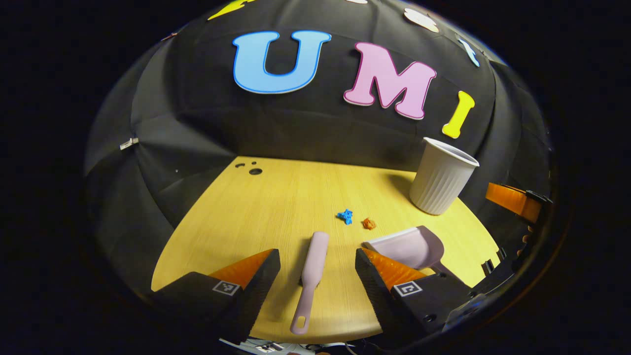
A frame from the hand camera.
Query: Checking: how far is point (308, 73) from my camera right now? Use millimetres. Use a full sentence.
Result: Looking through the camera, point (308, 73) is about 384 millimetres away.
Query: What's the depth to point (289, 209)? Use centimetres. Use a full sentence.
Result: Measured from the camera, point (289, 209) is 41.2 centimetres away.
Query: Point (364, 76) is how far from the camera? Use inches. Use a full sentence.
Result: Point (364, 76) appears at a camera distance of 15.0 inches.
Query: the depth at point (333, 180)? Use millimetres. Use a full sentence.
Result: The distance from the camera to point (333, 180) is 562 millimetres.
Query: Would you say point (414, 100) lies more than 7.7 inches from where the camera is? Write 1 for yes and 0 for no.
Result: 1
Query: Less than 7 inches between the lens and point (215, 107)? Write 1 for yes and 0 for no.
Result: 0
